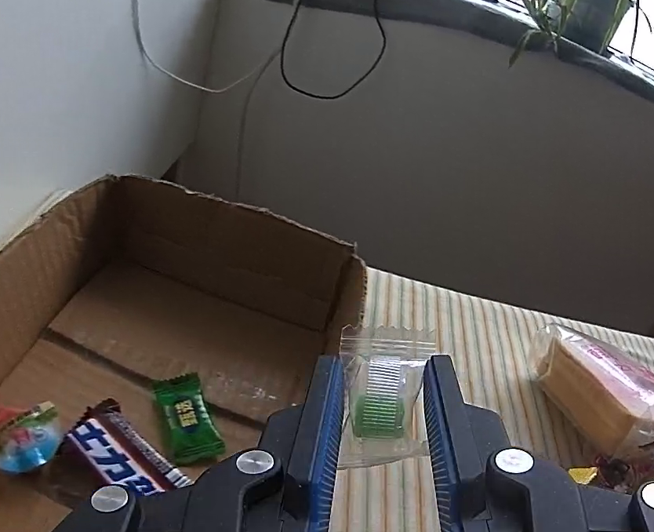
| point (331, 204) / the green candy at (186, 419) distance (mm) | 567 |
| the open cardboard box at (1, 274) ↔ the colourful candy at (17, 439) distance (mm) | 79 |
| greater camera distance (the colourful candy at (17, 439), the open cardboard box at (1, 274)) | open cardboard box |
| point (74, 318) distance from lens (mm) | 248 |
| the green candy at (186, 419) distance to camera (mm) | 218 |
| point (9, 347) depth (mm) | 209 |
| distance camera to the chocolate bar at (123, 458) (mm) | 178 |
| sensor-to-point (89, 289) distance (mm) | 269 |
